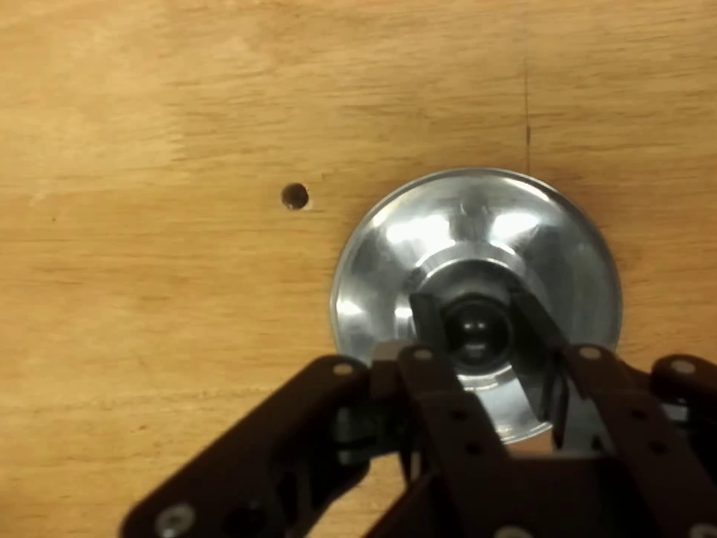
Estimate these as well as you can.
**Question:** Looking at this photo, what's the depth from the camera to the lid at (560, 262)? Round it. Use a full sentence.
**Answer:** The depth of the lid at (560, 262) is 17 centimetres.

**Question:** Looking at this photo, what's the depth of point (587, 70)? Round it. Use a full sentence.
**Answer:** The depth of point (587, 70) is 17 centimetres.

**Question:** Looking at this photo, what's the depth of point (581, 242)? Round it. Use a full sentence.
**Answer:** The depth of point (581, 242) is 17 centimetres.

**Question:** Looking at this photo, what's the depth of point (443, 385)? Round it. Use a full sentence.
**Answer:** The depth of point (443, 385) is 11 centimetres.

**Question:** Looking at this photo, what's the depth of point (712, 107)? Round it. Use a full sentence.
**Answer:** The depth of point (712, 107) is 17 centimetres.

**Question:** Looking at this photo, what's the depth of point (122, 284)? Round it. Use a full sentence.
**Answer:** The depth of point (122, 284) is 21 centimetres.

